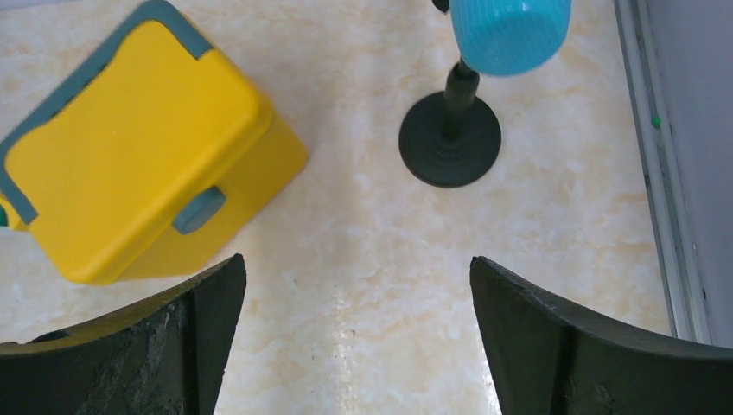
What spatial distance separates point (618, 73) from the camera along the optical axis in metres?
0.406

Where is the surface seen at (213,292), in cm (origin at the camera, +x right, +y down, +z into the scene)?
(-4.7, 2.5, 11.4)

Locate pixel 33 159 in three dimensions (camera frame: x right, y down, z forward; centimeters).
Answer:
(-27.2, -4.1, 30.1)

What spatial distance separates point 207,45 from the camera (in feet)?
0.975

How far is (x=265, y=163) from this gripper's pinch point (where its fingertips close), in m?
0.232

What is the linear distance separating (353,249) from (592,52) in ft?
1.133

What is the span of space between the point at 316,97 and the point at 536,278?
319mm

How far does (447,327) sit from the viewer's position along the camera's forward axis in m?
0.390

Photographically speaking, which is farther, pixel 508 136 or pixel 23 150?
pixel 508 136

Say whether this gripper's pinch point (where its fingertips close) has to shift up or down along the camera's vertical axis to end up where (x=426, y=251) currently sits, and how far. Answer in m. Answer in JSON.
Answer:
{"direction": "down", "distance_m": 0.024}

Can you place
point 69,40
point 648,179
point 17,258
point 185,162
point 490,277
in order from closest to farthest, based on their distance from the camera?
point 490,277 < point 185,162 < point 648,179 < point 17,258 < point 69,40

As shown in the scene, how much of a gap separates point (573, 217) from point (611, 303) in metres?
0.093

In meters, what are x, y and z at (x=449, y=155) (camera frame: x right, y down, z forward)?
(0.088, -0.059, 0.400)

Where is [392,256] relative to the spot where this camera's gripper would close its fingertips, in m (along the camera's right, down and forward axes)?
(0.032, 0.030, 0.258)

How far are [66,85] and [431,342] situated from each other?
1.338 ft

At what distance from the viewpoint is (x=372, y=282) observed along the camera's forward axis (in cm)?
40.6

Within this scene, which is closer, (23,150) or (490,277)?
(490,277)

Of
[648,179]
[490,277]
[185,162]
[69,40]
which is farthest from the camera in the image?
[69,40]

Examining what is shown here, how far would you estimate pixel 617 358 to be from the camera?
0.063 m

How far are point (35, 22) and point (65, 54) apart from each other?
2.91 inches

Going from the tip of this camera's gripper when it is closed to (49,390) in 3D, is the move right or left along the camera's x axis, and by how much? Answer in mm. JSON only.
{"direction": "left", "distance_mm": 43}

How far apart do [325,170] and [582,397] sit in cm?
37.9

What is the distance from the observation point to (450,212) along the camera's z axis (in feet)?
1.334

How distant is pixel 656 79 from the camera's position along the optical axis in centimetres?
40.4

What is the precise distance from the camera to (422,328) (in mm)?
393

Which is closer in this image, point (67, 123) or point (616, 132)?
point (67, 123)

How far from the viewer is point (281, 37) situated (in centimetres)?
46.4
